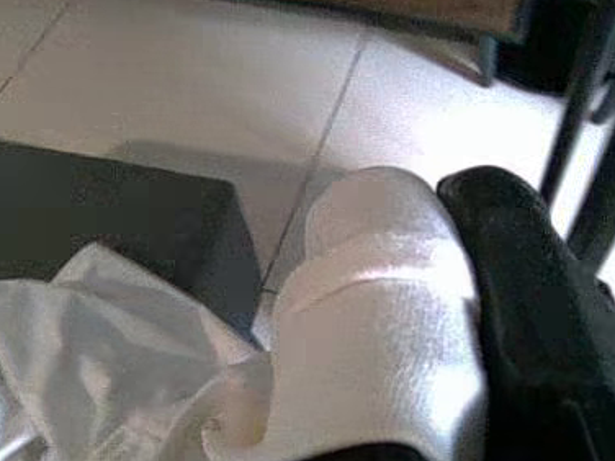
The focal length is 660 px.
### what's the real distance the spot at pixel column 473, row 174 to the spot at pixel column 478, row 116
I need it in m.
0.909

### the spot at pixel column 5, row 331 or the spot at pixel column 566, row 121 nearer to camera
spot at pixel column 5, row 331

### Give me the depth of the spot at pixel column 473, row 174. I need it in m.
0.087

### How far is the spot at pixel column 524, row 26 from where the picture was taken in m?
0.833

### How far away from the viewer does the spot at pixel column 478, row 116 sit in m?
0.952

